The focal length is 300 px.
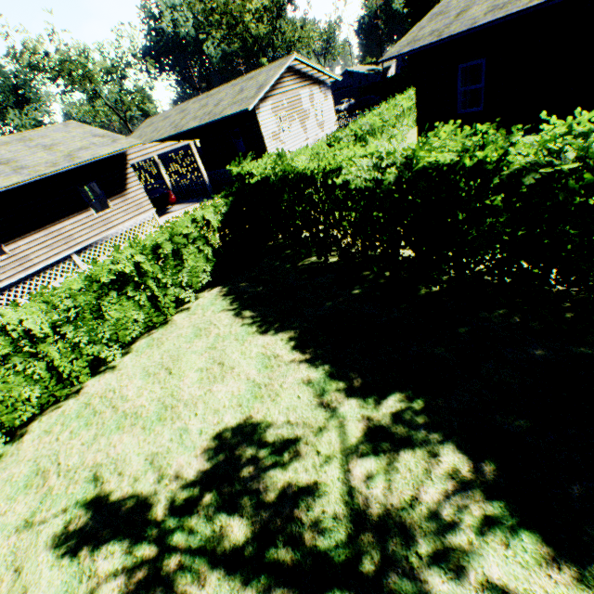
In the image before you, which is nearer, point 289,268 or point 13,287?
point 289,268

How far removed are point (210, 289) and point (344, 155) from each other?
5641 millimetres

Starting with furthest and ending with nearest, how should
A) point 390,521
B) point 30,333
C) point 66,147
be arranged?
point 66,147, point 30,333, point 390,521

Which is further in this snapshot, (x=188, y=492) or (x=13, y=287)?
(x=13, y=287)

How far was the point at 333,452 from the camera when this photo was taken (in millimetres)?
4270

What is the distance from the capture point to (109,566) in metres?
3.86

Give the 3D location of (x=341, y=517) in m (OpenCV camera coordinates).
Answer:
(0.54, 2.68, 3.61)

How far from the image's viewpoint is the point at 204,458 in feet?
15.6

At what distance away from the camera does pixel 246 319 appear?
300 inches

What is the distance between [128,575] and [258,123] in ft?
74.3

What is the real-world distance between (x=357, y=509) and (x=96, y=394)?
20.5ft

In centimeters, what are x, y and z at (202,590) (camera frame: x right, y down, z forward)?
(-108, 336, 340)

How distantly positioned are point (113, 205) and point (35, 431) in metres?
13.4

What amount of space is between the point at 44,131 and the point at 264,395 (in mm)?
21240

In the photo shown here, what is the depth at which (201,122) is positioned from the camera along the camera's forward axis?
21.7 meters

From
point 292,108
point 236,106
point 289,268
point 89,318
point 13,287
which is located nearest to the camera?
point 89,318

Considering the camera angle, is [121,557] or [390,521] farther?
[121,557]

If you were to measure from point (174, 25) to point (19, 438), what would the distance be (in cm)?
10632

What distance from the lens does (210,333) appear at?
298 inches

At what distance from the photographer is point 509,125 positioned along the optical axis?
1059cm

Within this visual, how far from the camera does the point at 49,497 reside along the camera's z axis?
494 cm

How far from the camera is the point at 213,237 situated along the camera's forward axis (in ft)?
30.7

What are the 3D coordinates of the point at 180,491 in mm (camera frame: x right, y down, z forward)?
(-1733, 2892, 4418)
